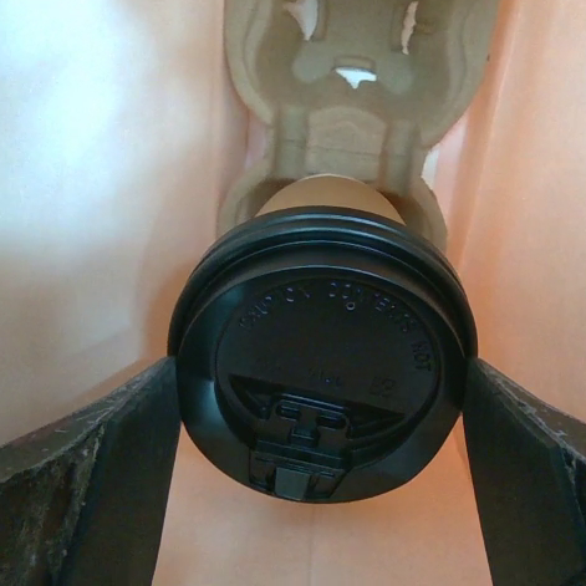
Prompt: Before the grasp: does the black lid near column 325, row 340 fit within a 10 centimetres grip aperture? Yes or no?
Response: Yes

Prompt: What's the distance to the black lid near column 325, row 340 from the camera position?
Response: 14 centimetres

